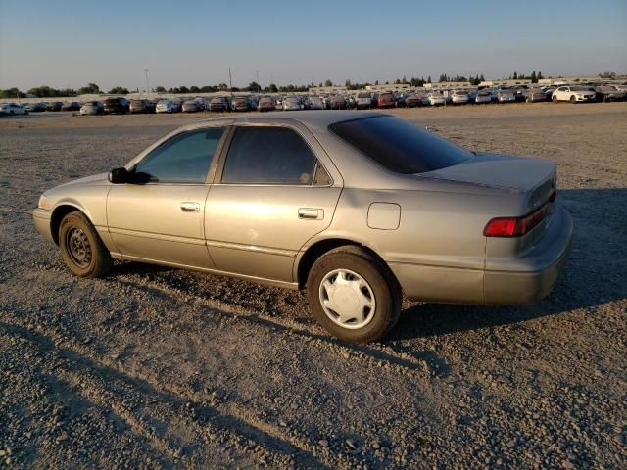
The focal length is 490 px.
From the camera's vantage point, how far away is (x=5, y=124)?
1416 inches

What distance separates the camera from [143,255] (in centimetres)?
451

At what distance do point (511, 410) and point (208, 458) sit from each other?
1630 millimetres

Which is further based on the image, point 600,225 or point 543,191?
point 600,225

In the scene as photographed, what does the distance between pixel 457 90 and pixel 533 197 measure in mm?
46542

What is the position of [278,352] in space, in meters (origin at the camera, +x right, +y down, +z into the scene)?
(-0.24, 0.81, 3.37)

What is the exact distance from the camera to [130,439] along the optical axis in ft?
8.38

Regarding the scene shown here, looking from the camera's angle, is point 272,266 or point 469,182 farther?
point 272,266

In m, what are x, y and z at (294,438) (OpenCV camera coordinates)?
(-0.10, 1.05, 2.52)

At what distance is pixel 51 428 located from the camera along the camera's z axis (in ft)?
8.75

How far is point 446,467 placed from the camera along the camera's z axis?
89.8 inches

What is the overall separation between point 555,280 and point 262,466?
2108mm

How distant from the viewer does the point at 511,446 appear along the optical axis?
7.88ft

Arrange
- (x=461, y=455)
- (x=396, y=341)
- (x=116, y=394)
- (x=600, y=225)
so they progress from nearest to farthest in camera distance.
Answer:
(x=461, y=455) → (x=116, y=394) → (x=396, y=341) → (x=600, y=225)

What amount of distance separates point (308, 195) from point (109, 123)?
112ft

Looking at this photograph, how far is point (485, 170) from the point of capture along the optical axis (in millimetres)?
3453

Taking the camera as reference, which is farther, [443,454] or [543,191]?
[543,191]

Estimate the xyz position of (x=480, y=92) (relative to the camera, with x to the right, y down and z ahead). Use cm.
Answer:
(1519, -1296, 4438)

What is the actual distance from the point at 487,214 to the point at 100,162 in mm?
12335

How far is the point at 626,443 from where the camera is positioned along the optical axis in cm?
238

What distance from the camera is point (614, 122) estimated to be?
18906mm

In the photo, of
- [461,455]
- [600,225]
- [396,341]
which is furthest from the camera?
[600,225]

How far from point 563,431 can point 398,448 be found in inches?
33.7
